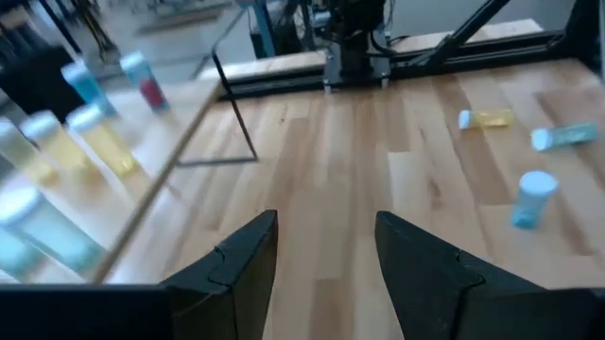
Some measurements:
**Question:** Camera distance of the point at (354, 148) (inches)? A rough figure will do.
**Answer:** It's 18in away.

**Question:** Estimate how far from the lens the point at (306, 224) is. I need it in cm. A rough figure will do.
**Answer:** 38cm.

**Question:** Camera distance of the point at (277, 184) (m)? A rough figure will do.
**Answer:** It's 0.44m away.

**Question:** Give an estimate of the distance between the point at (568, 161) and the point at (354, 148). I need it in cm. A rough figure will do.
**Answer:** Around 26cm.

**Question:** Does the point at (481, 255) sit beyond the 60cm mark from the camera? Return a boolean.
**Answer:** False

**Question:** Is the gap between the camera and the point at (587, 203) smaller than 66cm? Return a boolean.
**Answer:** True

